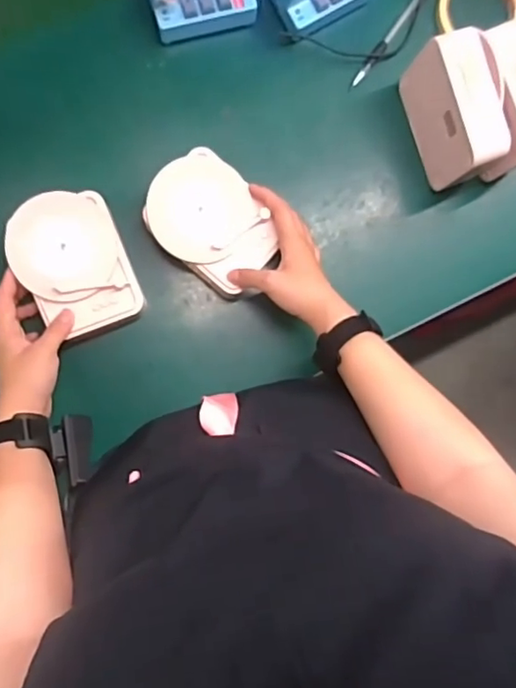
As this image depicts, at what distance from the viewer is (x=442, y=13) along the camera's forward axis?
0.642m

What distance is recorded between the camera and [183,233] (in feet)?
1.863

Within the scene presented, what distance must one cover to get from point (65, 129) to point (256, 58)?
0.712 feet

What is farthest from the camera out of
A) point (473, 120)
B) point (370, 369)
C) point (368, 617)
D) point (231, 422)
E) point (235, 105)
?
point (235, 105)

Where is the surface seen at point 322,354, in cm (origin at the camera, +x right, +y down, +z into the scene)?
(6.2, 1.0, 53.6)

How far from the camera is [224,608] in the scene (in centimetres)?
22.8

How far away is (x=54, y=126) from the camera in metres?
0.629

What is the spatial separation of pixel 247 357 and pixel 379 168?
25.7 centimetres

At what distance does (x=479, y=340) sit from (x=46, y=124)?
1.209 m

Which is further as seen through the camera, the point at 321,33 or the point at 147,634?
the point at 321,33

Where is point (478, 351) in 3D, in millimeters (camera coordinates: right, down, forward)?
(594, 22, 1498)

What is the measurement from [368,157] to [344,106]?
5.9 cm

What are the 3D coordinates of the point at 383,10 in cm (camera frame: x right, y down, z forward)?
(13.5, -35.4, 63.1)

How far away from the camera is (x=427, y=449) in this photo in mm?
427

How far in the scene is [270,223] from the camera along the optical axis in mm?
572

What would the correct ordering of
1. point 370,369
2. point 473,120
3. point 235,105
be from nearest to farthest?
point 370,369, point 473,120, point 235,105

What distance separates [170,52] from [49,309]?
29.8 cm

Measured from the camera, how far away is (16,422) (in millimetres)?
489

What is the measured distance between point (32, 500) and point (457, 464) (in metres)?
0.340

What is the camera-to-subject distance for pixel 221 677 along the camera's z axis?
0.669 ft

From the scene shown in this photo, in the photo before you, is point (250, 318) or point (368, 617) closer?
point (368, 617)

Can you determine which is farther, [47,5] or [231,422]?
[47,5]

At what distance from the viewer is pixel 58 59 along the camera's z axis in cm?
62.3
